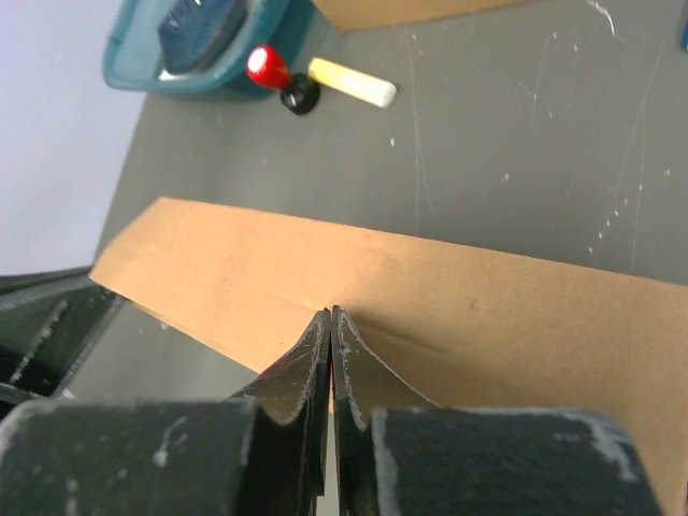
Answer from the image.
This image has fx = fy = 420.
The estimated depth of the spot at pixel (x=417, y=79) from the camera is 38.5 cm.
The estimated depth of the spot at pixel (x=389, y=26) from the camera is 41.9 cm.
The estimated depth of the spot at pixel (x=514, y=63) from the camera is 33.3 cm.
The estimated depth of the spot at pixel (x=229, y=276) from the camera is 18.3 cm.
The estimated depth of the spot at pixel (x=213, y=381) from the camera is 45.4 cm.
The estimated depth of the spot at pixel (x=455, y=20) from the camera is 37.5 cm.
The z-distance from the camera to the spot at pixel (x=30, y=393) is 22.3 cm.
